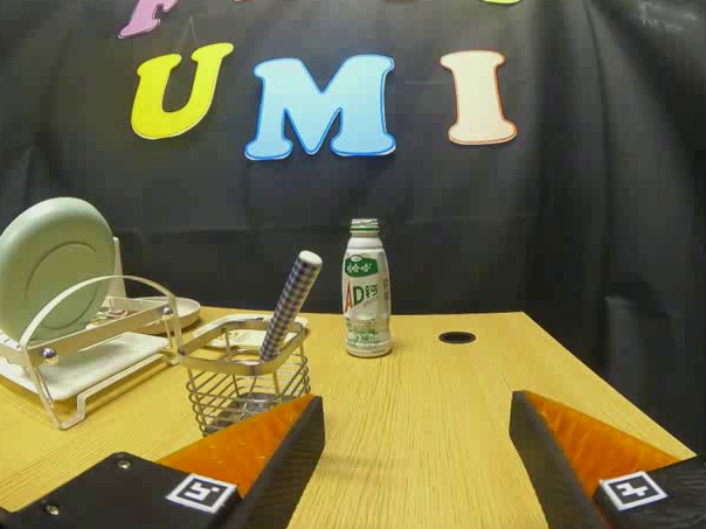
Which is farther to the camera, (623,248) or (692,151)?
(623,248)

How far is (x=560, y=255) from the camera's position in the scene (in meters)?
0.666

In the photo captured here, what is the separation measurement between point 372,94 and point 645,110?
55.9cm

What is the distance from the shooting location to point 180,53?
0.785 metres

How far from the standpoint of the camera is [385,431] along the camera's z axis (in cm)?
29.7

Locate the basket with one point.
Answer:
(247, 385)

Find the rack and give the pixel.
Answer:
(64,346)

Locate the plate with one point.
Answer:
(49,266)

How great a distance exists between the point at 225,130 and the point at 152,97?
275mm

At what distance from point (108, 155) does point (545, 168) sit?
1.033m

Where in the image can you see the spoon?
[290,306]

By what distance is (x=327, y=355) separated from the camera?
528 mm

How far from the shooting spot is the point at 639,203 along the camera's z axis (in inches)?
21.22

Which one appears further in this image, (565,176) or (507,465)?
(565,176)

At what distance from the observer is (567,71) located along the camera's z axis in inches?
25.74

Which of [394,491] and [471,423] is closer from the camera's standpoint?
[394,491]

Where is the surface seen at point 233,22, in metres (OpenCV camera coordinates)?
(-0.351, -0.702, 0.771)

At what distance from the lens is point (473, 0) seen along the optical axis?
27.48 inches

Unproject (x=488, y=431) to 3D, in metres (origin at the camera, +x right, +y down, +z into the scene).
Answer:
(0.105, 0.162, 0.276)

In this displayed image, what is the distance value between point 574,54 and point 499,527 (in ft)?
3.175

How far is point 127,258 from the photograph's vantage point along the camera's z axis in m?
0.780
